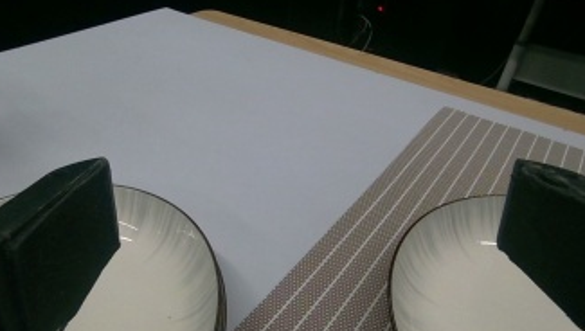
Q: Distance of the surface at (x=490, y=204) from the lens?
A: 26.5 cm
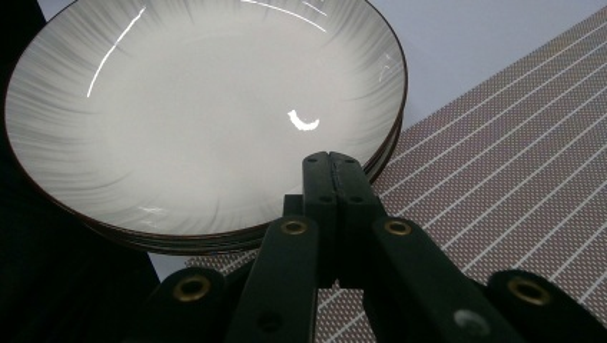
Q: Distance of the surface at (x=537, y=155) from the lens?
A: 17.8 cm
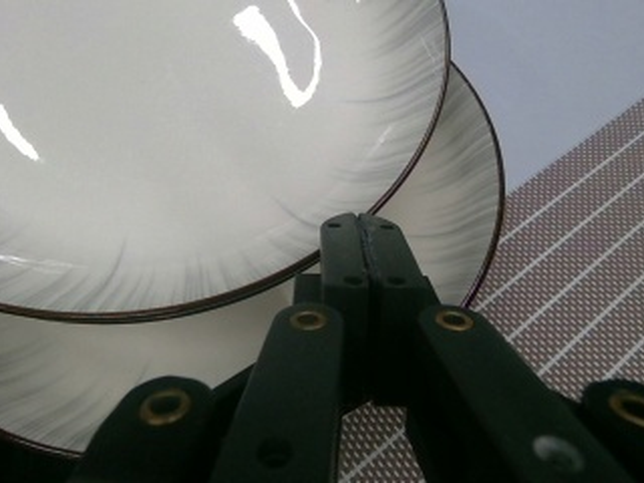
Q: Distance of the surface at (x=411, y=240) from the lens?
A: 14.8 cm
